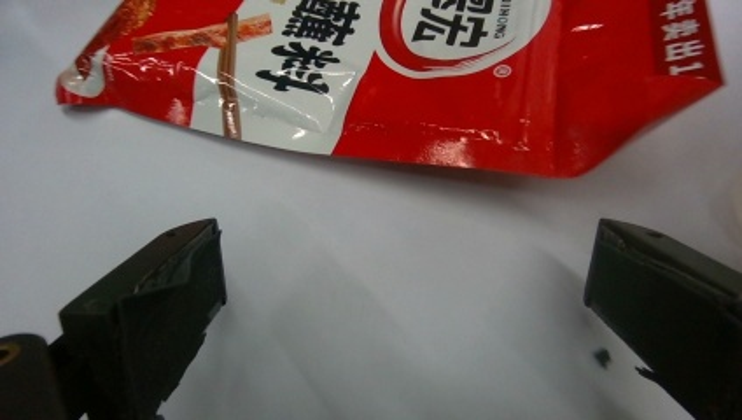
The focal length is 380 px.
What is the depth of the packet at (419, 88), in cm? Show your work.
Physical size ≈ 21.4 cm
Opposite edges: (56, 88), (716, 88)
Apparent size = 716 − 56 = 660 px
Depth = focal length × physical size ÷ apparent size = 380 × 21.4 ÷ 660 = 12.3 cm
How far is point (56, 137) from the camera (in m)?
0.150
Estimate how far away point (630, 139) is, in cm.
9.6
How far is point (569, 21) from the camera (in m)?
0.127
